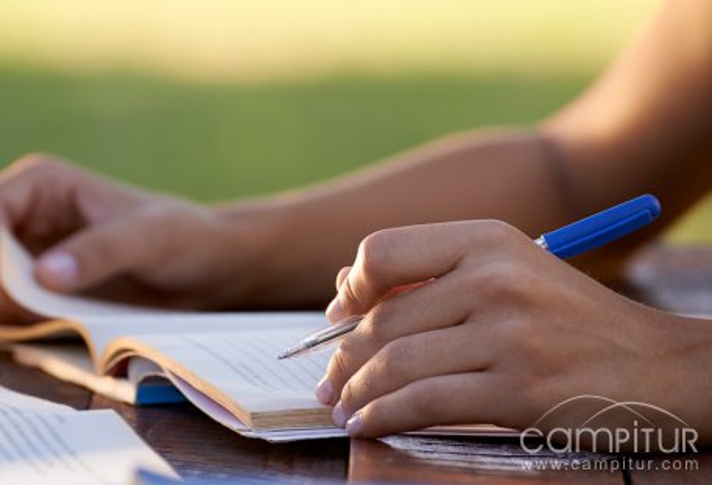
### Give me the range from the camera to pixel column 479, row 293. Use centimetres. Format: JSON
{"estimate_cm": 81.4}

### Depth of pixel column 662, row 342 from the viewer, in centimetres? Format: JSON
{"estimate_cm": 82.3}

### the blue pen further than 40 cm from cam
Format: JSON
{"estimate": true}

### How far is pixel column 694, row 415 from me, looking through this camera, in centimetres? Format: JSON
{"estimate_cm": 82.2}

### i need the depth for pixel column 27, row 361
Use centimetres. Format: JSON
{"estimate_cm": 98.5}

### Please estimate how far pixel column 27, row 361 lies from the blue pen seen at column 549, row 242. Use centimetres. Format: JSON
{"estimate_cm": 24.6}

